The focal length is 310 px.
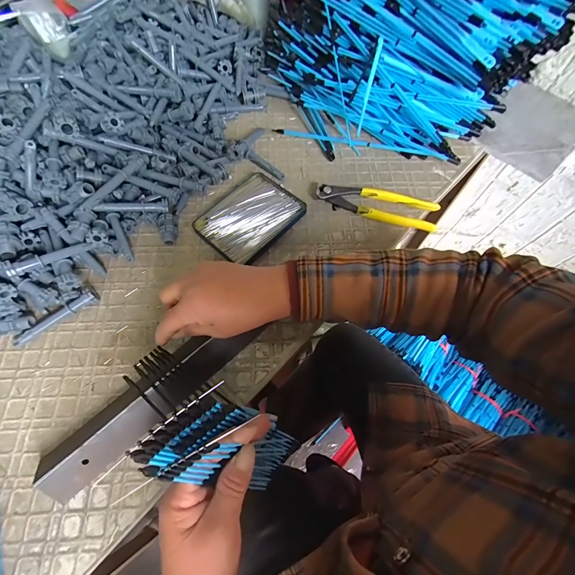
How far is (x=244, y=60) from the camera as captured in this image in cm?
52.6

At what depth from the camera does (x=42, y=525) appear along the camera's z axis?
0.281 m

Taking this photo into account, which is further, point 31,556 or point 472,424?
point 472,424

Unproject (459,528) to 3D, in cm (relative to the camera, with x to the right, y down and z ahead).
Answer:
(11.5, 16.0, 20.9)

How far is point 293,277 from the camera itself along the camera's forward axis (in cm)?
28.1

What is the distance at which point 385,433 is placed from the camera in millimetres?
490

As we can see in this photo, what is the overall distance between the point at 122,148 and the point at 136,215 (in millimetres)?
87

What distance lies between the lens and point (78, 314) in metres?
0.365

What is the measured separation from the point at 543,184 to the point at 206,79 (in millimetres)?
665

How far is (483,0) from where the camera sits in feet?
1.294

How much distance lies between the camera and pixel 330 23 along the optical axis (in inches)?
16.84

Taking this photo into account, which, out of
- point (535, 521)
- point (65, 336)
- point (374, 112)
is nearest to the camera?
point (535, 521)

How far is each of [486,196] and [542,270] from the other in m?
0.592

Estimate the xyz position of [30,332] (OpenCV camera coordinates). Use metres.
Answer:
(-0.285, 0.050, 0.347)

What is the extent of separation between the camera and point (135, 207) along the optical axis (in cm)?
39.3

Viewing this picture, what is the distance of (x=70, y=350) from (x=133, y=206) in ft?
0.602

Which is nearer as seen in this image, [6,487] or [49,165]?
[6,487]

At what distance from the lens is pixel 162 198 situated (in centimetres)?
40.1

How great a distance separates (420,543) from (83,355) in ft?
1.170

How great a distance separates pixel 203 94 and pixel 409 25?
299mm

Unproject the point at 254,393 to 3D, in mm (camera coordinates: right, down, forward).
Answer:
(-35, 112, 331)

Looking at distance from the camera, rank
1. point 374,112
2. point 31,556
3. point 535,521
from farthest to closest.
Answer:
1. point 374,112
2. point 31,556
3. point 535,521

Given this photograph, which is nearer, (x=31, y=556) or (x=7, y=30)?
(x=31, y=556)
